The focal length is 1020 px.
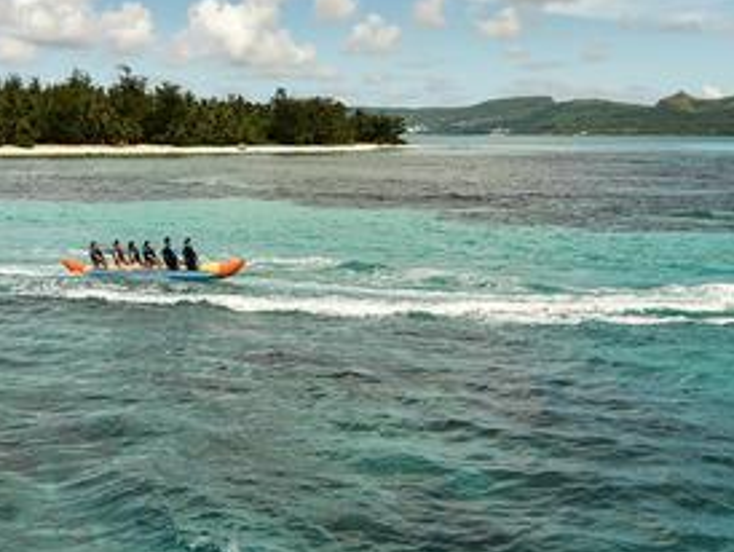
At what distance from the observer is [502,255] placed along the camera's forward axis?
193ft

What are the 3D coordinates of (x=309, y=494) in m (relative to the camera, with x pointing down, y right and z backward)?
(4.48, -1.19, -21.66)

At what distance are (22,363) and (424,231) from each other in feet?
139

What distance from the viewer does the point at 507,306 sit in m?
42.6

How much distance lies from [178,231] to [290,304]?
32738 mm

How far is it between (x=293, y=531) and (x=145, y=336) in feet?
64.9

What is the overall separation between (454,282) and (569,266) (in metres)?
8.39

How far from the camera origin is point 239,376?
32.0m

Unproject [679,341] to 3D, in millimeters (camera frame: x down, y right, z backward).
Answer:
(2262, 10964, -36102)

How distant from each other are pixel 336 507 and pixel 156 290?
1115 inches

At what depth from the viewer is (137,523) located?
19876 millimetres

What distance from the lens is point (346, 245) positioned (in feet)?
212

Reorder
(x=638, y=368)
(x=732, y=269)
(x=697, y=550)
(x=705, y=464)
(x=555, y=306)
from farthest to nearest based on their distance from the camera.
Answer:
(x=732, y=269) → (x=555, y=306) → (x=638, y=368) → (x=705, y=464) → (x=697, y=550)

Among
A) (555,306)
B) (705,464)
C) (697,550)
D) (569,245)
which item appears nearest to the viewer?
(697,550)

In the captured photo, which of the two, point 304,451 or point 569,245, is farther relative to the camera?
point 569,245

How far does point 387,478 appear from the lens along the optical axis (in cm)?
2257

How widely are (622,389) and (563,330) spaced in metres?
8.21

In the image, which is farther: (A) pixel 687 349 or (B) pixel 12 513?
(A) pixel 687 349

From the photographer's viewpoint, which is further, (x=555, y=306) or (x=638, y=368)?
(x=555, y=306)

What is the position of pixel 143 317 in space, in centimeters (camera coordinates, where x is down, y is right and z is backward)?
(163, -905, -4161)

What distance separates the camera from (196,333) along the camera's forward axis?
38504mm

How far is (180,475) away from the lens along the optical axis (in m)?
22.7

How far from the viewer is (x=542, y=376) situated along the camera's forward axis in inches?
1241
